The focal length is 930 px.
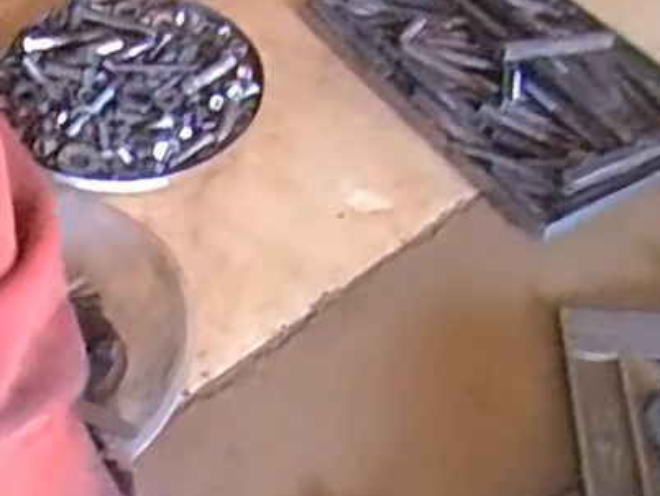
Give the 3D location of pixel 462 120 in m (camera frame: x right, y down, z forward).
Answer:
(0.083, -0.083, 0.615)

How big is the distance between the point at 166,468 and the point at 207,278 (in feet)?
0.375

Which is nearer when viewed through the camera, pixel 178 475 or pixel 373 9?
pixel 178 475

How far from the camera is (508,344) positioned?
0.535m

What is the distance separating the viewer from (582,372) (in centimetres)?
52.7

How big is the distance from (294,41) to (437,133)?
12.9cm

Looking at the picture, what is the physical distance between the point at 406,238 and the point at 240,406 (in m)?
0.147

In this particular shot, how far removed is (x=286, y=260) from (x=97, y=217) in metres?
0.119

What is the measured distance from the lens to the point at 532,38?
62.2 centimetres

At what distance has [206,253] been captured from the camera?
546 mm

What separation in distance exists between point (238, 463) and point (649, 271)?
260mm

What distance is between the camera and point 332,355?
0.518m

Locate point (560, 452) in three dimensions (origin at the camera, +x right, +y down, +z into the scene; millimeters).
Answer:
(113, 101, 507)

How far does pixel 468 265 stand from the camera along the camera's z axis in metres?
0.560

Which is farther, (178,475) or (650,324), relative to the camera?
(650,324)

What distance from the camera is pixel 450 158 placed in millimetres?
598

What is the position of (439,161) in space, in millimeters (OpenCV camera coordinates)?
(66, -55, 598)

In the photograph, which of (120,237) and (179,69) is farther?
(179,69)

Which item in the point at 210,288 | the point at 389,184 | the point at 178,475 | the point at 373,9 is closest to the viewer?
the point at 178,475

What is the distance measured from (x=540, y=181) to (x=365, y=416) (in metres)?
0.187

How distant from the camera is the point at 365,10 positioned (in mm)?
661

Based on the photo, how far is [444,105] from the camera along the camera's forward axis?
24.43 inches

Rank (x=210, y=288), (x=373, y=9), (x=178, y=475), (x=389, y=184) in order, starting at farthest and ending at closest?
(x=373, y=9), (x=389, y=184), (x=210, y=288), (x=178, y=475)
